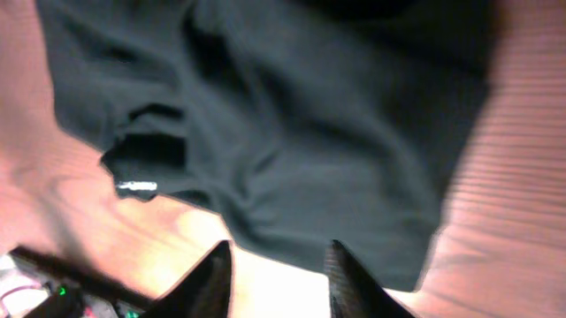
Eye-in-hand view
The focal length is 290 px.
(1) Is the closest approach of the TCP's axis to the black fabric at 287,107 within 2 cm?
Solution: Nope
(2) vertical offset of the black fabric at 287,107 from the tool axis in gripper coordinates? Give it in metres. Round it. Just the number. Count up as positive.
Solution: 0.03
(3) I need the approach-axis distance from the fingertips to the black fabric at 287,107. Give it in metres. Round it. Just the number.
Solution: 0.08
